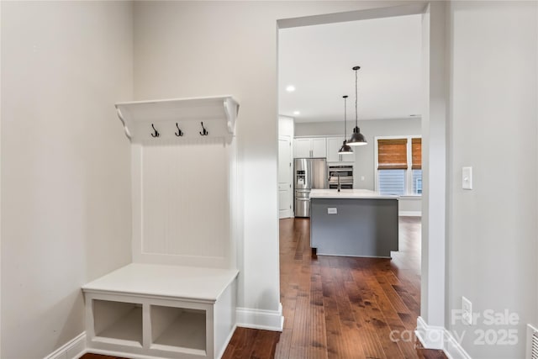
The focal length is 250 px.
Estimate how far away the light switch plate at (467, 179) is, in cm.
145.7
